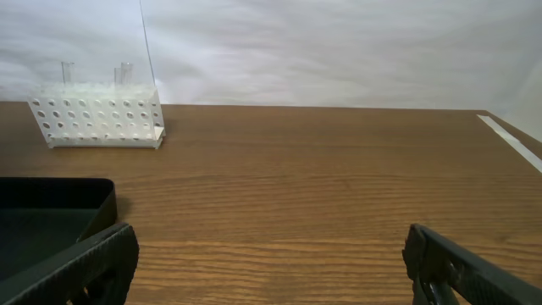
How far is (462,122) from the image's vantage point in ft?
1.975

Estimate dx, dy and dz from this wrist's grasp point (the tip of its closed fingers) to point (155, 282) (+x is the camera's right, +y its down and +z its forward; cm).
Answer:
(-11.0, 9.2, 16.5)

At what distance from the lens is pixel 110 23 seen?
528mm

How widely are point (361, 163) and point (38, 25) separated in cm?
64.5

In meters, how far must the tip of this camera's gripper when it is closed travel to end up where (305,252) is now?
0.218

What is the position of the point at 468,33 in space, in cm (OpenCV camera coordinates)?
(40.7, -24.9, 56.3)

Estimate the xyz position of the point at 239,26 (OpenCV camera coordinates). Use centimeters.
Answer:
(-5.9, -25.1, 54.0)

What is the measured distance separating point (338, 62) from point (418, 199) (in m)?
0.332

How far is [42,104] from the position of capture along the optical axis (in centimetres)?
41.7

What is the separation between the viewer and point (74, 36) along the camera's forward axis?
1.759ft

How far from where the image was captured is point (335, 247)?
0.309 m

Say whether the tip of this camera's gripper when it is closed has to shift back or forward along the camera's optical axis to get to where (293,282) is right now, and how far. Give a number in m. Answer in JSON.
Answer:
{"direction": "forward", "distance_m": 0.171}

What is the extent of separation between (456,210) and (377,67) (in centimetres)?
34.7

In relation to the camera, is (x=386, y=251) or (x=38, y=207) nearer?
(x=386, y=251)

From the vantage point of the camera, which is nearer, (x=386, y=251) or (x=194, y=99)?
(x=386, y=251)

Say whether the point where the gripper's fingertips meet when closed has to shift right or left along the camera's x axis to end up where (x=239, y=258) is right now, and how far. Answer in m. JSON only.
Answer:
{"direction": "left", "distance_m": 0.032}

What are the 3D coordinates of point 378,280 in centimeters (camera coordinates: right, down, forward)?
(10.8, 12.6, 27.6)

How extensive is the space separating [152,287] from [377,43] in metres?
0.572

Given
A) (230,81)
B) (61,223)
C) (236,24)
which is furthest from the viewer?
(230,81)

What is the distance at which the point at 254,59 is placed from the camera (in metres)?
0.576

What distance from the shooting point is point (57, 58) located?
55.5 cm

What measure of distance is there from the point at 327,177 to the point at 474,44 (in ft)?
1.512

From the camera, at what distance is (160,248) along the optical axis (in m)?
0.297

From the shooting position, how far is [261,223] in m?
0.334

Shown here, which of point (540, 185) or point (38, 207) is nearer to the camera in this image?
point (38, 207)

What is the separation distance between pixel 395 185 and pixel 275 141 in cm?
21.0

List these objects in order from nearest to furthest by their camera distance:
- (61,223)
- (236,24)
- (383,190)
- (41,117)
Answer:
(61,223)
(383,190)
(41,117)
(236,24)
